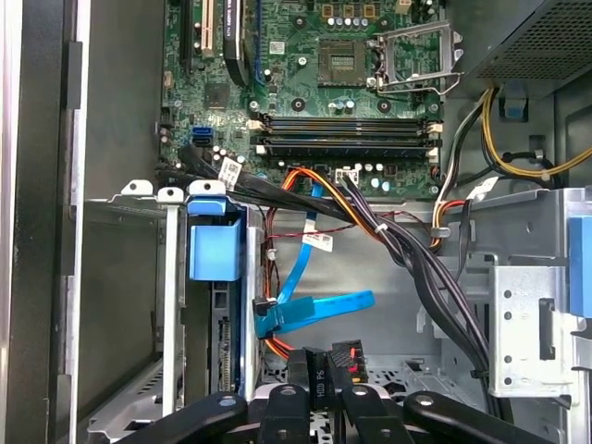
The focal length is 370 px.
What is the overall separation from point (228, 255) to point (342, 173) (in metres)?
0.150

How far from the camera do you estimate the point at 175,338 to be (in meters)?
0.179

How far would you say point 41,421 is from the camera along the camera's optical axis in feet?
0.514

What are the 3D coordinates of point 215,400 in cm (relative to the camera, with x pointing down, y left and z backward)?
(5.2, 2.3, -10.8)

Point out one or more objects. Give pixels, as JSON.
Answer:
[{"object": "black cable plug", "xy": [324, 371]}]

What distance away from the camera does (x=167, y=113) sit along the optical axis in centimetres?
31.6

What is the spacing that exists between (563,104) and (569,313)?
23.9 centimetres

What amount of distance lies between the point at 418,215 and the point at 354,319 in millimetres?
110

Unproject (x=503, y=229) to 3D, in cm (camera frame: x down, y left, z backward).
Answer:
(0.2, -12.8, -22.3)

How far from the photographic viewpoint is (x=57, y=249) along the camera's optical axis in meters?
0.162

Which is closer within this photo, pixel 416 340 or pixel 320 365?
pixel 320 365

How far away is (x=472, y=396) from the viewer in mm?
264

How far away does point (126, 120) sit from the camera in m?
0.238

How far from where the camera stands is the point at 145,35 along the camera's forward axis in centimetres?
27.3

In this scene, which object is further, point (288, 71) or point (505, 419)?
point (288, 71)

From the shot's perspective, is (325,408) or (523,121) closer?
(325,408)

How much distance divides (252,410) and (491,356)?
0.405 ft

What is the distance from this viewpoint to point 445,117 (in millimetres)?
329
